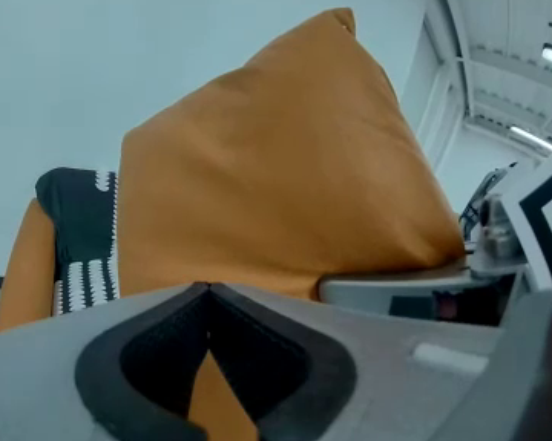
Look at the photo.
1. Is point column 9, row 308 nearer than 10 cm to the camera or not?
No
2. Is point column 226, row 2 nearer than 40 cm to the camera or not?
No
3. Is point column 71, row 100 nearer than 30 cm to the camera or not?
No
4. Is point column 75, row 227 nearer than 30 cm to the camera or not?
No
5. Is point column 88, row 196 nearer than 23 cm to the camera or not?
No
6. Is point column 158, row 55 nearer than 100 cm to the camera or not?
Yes
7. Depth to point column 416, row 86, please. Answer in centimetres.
185.8 cm
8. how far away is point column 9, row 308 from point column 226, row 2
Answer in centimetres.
106.5 cm
